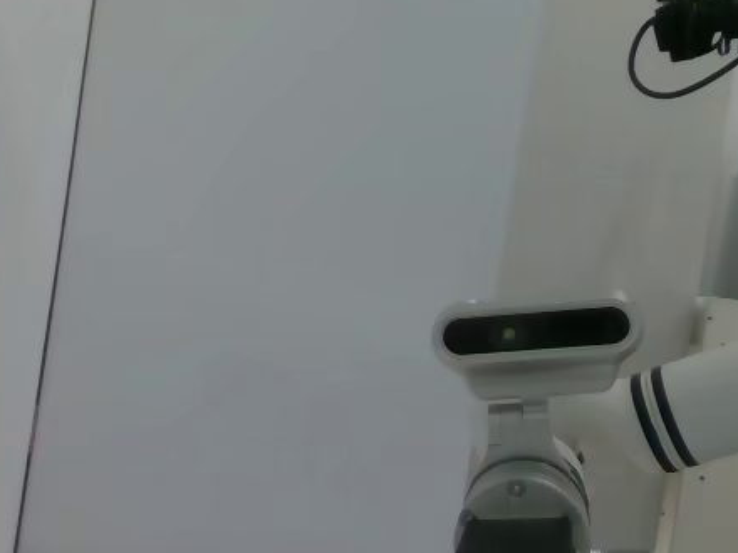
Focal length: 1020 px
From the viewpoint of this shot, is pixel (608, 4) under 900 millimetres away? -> nope
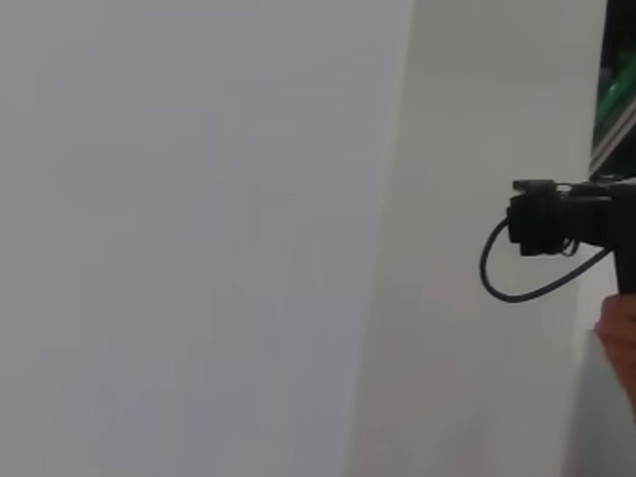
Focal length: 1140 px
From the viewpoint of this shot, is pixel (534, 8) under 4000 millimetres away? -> yep
